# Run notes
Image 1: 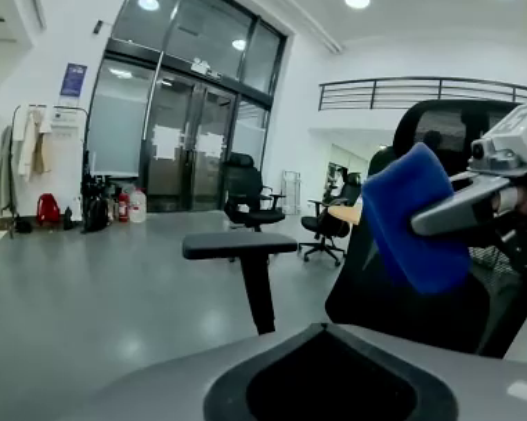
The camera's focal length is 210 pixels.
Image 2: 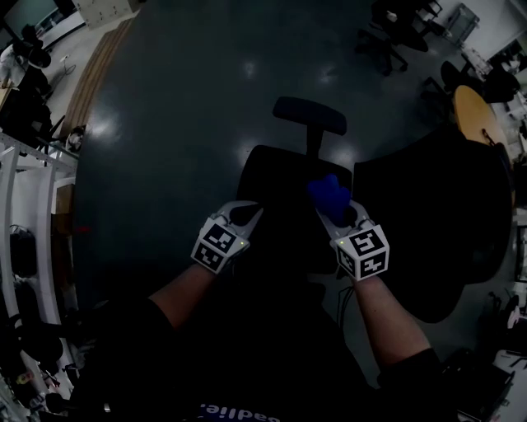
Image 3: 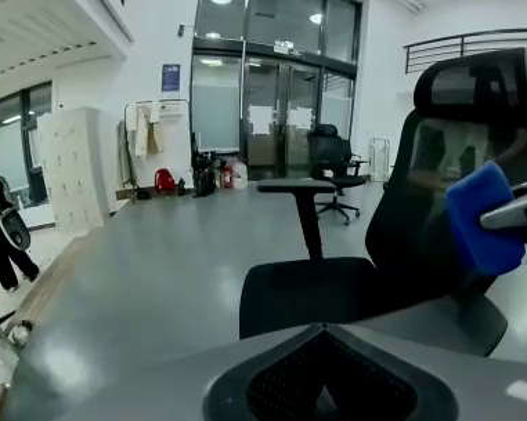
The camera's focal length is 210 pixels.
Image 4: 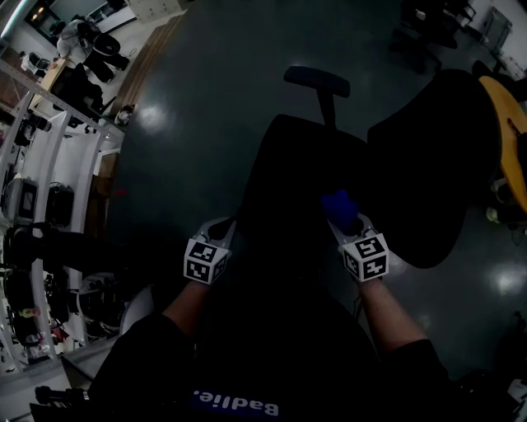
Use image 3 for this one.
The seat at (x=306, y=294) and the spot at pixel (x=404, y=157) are 51 cm apart.
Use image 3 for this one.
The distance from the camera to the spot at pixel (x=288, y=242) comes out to 200 cm.
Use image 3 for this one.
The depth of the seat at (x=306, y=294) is 56 cm.
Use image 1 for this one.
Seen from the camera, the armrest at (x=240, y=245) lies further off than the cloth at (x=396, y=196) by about 25 cm.
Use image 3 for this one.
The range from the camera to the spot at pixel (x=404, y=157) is 53 cm.
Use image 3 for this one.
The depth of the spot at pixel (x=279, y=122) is 412 cm.
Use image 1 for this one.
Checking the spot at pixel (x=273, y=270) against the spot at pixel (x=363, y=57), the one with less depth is the spot at pixel (x=273, y=270).
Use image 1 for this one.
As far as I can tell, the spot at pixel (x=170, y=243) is 251 cm from the camera.
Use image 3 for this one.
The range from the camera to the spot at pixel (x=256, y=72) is 369 cm.
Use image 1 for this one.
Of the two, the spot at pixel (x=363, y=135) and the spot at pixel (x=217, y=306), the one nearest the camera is the spot at pixel (x=217, y=306).
